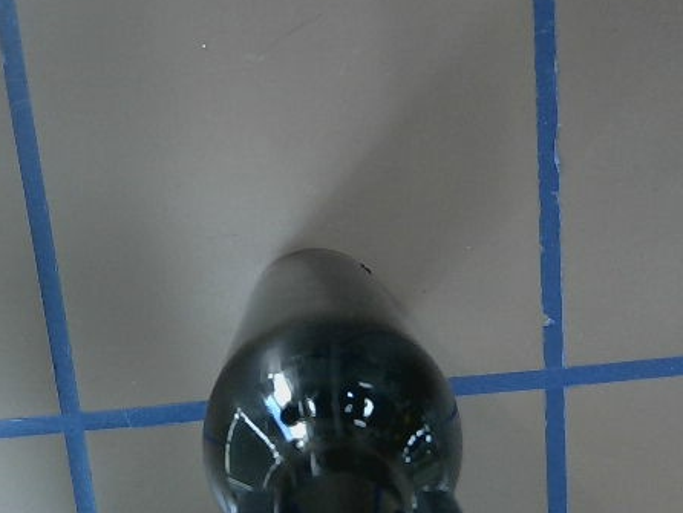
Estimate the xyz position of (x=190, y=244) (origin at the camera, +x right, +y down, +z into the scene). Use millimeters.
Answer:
(-72, -6, 335)

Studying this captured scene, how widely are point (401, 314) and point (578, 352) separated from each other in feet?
0.291

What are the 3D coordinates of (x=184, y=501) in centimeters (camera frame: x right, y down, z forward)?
(-8.1, 12.6, 35.9)

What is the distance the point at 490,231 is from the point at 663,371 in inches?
4.42

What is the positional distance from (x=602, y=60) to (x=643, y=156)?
1.92 inches

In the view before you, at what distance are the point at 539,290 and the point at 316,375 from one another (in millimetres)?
191

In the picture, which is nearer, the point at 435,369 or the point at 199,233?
the point at 435,369

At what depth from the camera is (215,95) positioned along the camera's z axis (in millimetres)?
324

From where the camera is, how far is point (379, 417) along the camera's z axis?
0.596 ft

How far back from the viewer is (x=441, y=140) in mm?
332

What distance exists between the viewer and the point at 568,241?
0.343m

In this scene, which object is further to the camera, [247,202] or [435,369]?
[247,202]

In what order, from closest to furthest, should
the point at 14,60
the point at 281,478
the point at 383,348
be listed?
the point at 281,478 → the point at 383,348 → the point at 14,60

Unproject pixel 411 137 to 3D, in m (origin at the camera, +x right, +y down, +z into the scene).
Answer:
(0.032, -0.055, 0.331)

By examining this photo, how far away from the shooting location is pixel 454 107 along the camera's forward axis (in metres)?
0.330

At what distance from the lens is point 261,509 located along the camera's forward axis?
14.6cm

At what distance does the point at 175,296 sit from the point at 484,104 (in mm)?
171

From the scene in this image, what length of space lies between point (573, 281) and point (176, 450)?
21.3 centimetres

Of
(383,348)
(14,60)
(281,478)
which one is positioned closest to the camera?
(281,478)

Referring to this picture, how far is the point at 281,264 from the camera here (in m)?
0.327

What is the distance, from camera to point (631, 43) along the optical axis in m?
0.328

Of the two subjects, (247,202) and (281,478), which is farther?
(247,202)

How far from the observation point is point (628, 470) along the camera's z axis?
1.200 ft
